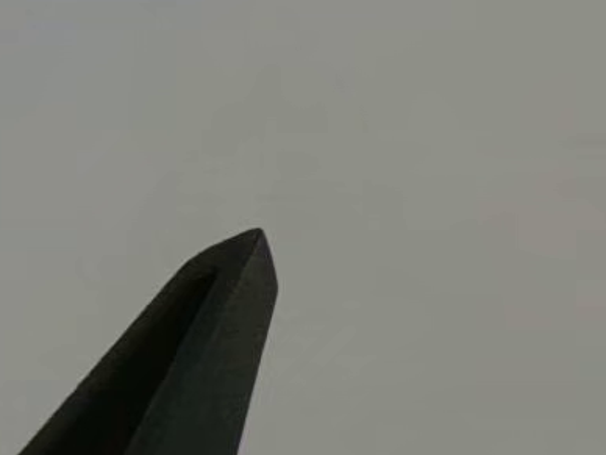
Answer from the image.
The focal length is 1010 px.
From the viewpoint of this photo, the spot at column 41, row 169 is 0.375 metres away.
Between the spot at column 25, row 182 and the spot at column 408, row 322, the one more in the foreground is the spot at column 408, row 322.
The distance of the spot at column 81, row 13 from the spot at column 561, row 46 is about 0.206 metres.
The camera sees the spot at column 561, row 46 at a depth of 0.388 metres.
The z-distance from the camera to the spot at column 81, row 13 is 0.472 metres.
